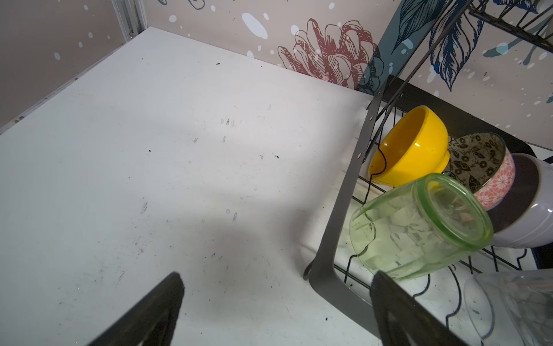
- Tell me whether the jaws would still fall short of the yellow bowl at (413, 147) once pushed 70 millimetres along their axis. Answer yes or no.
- yes
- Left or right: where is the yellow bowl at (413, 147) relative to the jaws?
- right
